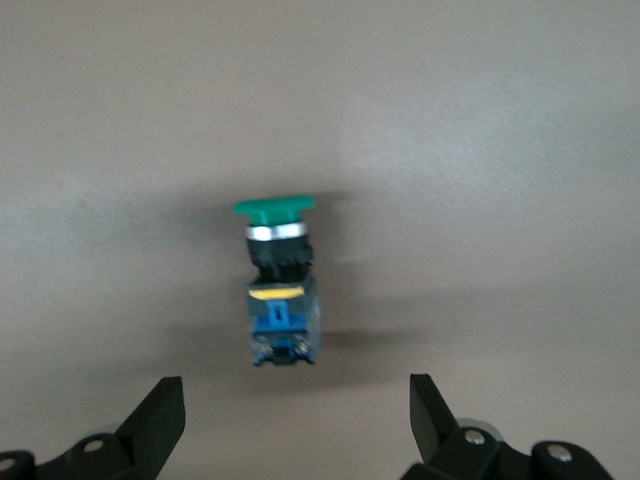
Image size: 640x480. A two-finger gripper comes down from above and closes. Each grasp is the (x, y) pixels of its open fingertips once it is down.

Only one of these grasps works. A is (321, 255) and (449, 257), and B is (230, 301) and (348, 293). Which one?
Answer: B

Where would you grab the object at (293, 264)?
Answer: [[238, 277], [337, 270]]

